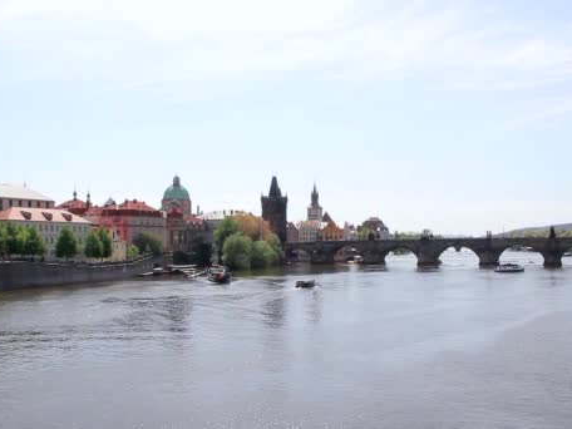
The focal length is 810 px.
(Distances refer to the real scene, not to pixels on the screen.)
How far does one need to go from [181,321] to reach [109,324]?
16.3 ft

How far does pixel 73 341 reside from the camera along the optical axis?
46.3 metres

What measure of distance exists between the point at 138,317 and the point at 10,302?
55.9 feet

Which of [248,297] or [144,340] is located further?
[248,297]

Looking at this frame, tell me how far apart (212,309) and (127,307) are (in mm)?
6968

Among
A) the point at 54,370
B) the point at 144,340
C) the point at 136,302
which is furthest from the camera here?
the point at 136,302

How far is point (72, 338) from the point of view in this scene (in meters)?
47.8

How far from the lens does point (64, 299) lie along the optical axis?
2901 inches

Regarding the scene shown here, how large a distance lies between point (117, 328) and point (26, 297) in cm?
2570

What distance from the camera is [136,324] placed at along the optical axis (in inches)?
2149

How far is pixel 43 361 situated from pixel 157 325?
14770mm

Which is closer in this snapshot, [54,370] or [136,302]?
[54,370]

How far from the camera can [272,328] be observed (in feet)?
175

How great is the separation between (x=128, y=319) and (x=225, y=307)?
1086cm

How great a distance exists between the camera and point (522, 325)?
181 ft

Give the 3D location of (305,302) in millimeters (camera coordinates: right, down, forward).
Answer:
(1725, 7868, 71943)

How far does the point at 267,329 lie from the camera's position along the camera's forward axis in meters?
52.6

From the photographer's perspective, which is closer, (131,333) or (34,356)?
(34,356)

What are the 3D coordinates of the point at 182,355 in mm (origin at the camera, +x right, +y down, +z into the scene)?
(-5354, 7298, 41796)

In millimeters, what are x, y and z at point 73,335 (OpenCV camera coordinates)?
(-12871, 7327, 48897)

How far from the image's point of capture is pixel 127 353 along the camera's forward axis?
42599 mm

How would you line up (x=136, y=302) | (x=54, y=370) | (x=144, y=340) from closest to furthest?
(x=54, y=370) < (x=144, y=340) < (x=136, y=302)

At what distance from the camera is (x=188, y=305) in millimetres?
68599
